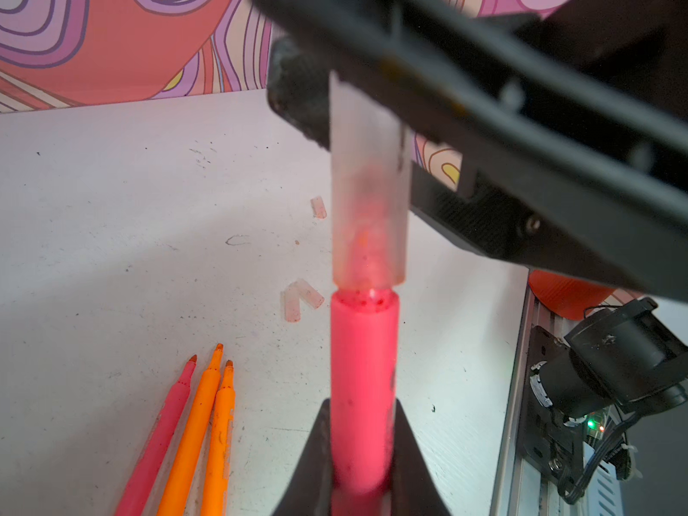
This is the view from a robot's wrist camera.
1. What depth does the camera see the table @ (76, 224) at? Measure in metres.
Roughly 0.321 m
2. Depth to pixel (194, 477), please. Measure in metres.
Roughly 0.216 m
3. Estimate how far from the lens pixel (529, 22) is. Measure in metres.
Roughly 0.077 m
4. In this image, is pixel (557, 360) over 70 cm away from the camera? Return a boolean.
False
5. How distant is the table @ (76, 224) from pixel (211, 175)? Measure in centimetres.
Roughly 16.8 cm
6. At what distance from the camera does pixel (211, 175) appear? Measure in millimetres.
Roughly 439 mm
